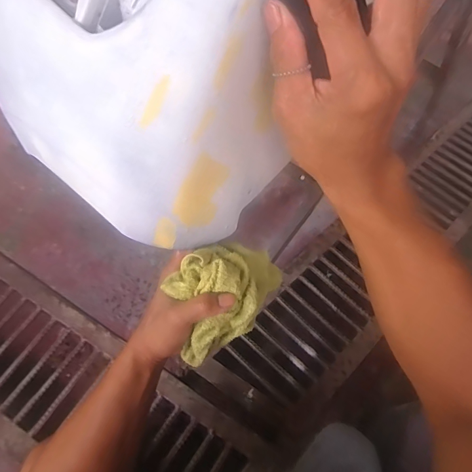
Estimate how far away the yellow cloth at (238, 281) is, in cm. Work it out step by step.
Edges: (180, 351), (281, 280)
Real size: about 13.3 cm
Size in the image = sqrt((281 - 180)^2 + (351 - 280)^2) = 123 px
Focal length: about 370 px
Distance from the camera = focal length * real size / size in the image = 370 * 13.3 / 123 = 40.0 cm
